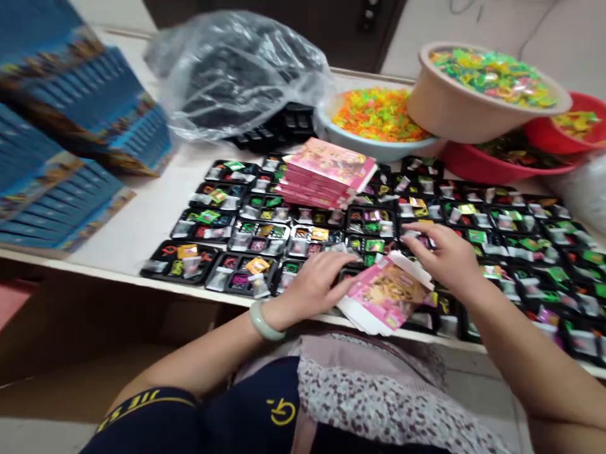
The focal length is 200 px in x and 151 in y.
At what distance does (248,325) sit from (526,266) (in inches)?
23.23

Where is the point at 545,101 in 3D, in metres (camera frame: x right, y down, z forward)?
(0.490, -0.337, 0.367)

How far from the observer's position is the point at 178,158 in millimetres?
548

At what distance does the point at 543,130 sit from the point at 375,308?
0.659 m

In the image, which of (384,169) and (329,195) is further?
(384,169)

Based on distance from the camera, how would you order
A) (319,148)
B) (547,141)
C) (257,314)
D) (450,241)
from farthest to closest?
(547,141), (319,148), (257,314), (450,241)

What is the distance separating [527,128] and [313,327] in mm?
765

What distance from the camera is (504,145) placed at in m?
0.487

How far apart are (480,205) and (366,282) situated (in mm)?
418

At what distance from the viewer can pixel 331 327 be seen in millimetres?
364

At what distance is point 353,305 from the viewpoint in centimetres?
34.1

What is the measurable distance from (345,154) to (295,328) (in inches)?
16.59

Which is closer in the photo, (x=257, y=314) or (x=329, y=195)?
(x=257, y=314)

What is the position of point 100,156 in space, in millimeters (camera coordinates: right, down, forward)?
(-432, -203, 460)

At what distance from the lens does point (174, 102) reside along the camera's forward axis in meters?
0.481

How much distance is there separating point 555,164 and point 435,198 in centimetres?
31.3

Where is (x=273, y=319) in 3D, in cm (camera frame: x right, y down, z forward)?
(-3.7, 15.7, 26.3)

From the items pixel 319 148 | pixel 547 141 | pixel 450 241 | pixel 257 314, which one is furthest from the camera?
pixel 547 141

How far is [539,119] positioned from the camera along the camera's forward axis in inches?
16.55

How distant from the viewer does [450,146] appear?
0.521 metres

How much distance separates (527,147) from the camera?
467 millimetres

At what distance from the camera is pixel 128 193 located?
0.473m

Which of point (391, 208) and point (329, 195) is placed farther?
point (391, 208)
